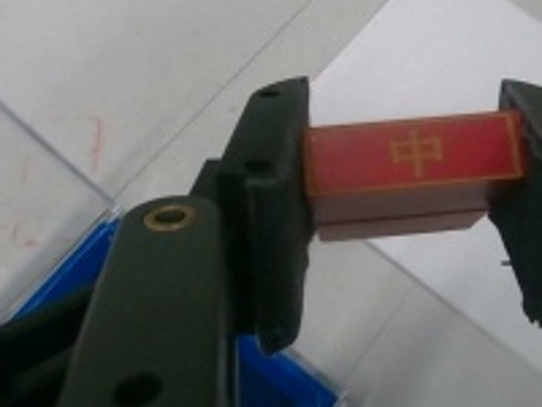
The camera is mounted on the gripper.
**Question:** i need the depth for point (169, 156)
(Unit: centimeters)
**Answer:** 20.0cm

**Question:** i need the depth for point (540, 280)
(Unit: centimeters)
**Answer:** 8.6cm

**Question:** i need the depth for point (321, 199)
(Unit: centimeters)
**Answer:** 9.6cm

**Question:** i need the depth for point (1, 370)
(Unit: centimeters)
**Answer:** 7.0cm

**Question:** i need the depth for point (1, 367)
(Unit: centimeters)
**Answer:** 7.0cm

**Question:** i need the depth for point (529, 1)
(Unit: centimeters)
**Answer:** 20.6cm

